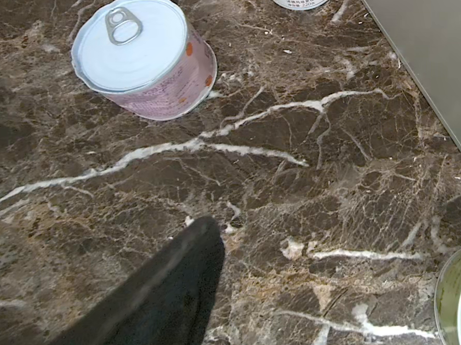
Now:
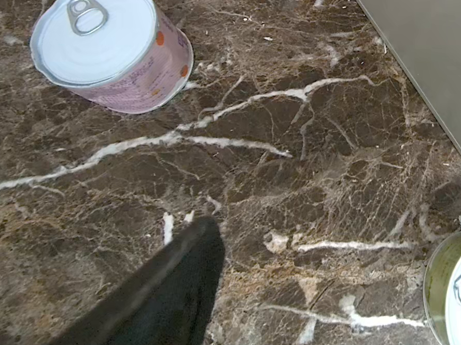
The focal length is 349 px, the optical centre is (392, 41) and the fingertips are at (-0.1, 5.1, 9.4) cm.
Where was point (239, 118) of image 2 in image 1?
[259, 127]
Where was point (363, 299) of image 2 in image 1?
[375, 309]
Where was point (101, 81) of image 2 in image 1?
[135, 88]
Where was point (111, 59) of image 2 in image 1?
[145, 68]
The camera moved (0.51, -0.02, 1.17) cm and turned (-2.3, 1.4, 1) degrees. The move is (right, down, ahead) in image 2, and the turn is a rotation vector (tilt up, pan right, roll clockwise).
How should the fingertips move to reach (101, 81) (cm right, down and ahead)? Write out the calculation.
Match in image 1: (135, 88)
Lens distortion: small
Without the rotation = (135, 88) rotated by (2.3, -1.4, -1) degrees = (124, 79)
Disparity in x = 124 - 101 = 23 px
Pixels from centre = 124 - 392 = -268 px
Depth = (focal length · move right - pixels from centre · move ahead) / disparity = (349 · 0.51 - (-268) · 1.17) / 23 = (177.99 - (-313.56)) / 23 = 491.55 / 23 = 21.4 cm
Right of the camera ≈ -17.9 cm
Down from the camera ≈ 2.3 cm
Offset = (right, down, depth) - fingertips = (-17.9, 2.3, 21.4) - (-0.1, 5.1, 9.4) = (-17.8, -2.8, 12.0) cm
Is that point where the fingertips would close? no
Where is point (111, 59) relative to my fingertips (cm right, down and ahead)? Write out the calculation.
Match in image 1: (145, 68)
Lens distortion: small
Without the rotation = (145, 68) rotated by (2.3, -1.4, -1) degrees = (133, 59)
Disparity in x = 133 - 111 = 22 px
Pixels from centre = 133 - 392 = -259 px
Depth = (focal length · move right - pixels from centre · move ahead) / disparity = (349 · 0.51 - (-259) · 1.17) / 22 = (177.99 - (-303.03)) / 22 = 481.02 / 22 = 21.9 cm
Right of the camera = (x - centre x) · depth / focal length = (111 - 392) · 21.9 / 349 = -17.6 cm
Down from the camera = (y - centre y) · depth / focal length = (59 - 41) · 21.9 / 349 = 1.1 cm
Offset = (right, down, depth) - fingertips = (-17.6, 1.1, 21.9) - (-0.1, 5.1, 9.4) = (-17.5, -4.0, 12.5) cm
Is that point where the fingertips would close? no
